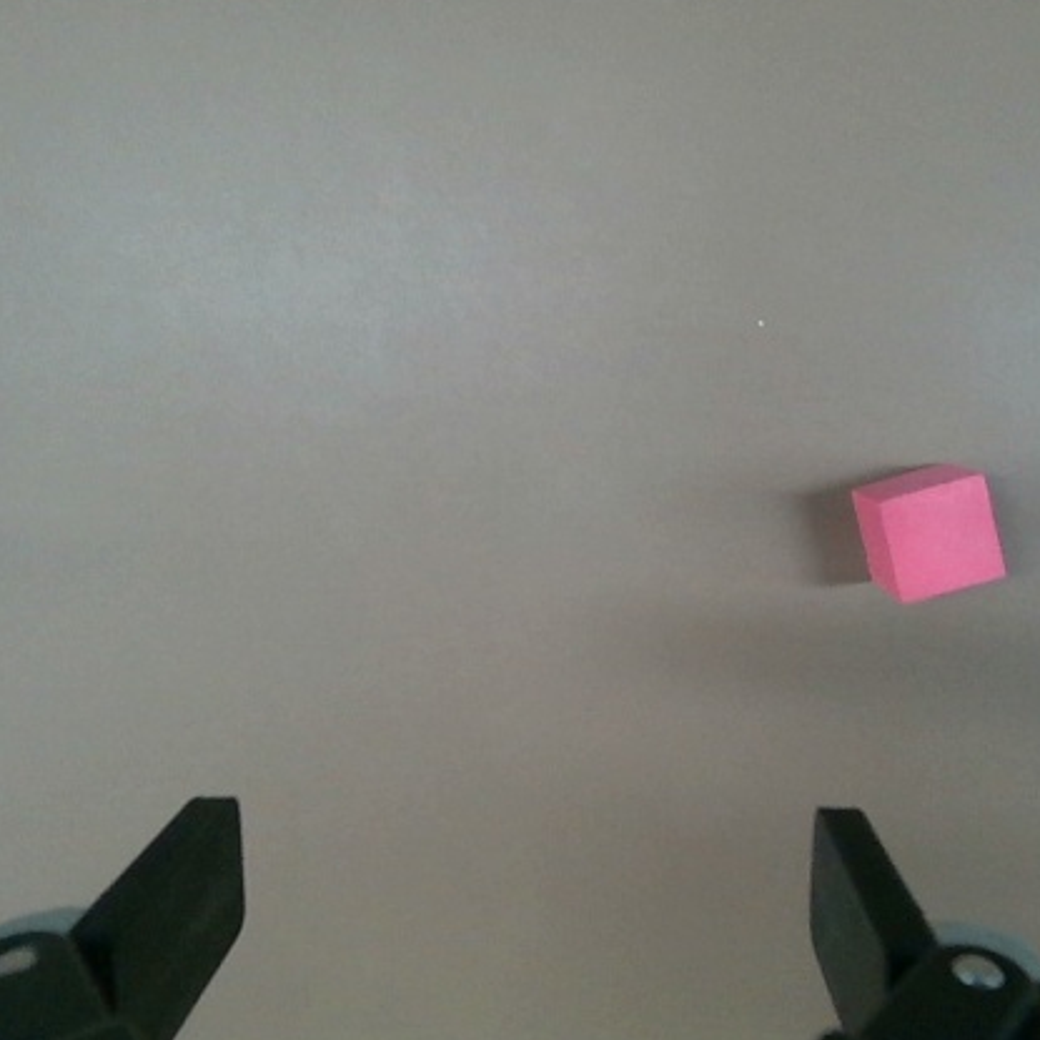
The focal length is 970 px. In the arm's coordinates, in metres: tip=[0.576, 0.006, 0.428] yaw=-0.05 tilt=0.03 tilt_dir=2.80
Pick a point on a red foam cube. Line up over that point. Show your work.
Red foam cube: pixel (928, 530)
Where the gripper would land: (594, 540)
Offset right in the picture ≈ 0.185 m
Offset up in the picture ≈ 0.011 m
Picture right, in the arm's axes = (cos(yaw), sin(yaw)) = (cos(-0.05), sin(-0.05)) = (0.999, -0.050)
Picture up, in the arm's axes = (-sin(yaw), cos(yaw)) = (0.050, 0.999)
Move = offset right * picture right + offset up * picture up = 0.185 * (0.999, -0.050) + 0.011 * (0.050, 0.999) = (0.185, 0.002) m
Target = tip + move = (0.576, 0.006) + (0.185, 0.002) = (0.761, 0.008) m
Length of the move = sqrt(0.185^2 + 0.002^2) = 0.185 m
Lined up before moving (within 0.02 m)? 0.185 >= 0.02, so no
